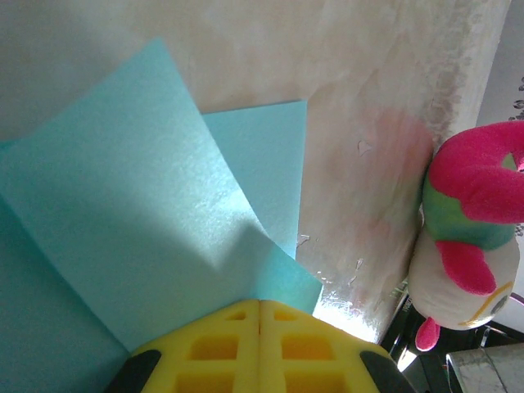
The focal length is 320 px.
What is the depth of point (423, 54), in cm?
16.7
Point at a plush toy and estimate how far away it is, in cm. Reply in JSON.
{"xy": [458, 266], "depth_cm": 24.7}
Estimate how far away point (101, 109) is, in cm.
4.7
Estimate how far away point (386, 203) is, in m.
0.19
